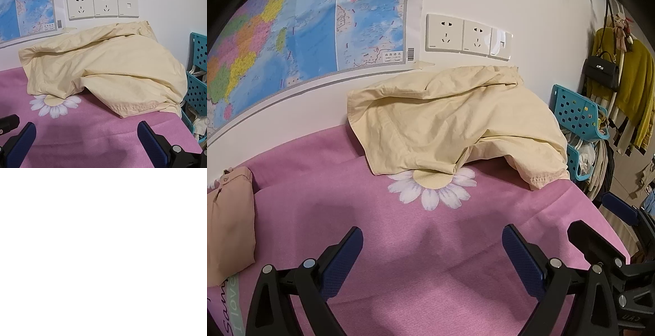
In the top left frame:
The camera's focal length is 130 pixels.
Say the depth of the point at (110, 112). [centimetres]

approx. 26.3 centimetres

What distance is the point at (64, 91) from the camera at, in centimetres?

approx. 29.8 centimetres

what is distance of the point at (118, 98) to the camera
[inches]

approx. 9.3 inches

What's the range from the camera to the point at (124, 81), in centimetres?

approx. 26.2 centimetres

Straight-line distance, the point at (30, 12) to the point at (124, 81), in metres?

approx. 0.362 metres

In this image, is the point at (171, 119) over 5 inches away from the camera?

yep

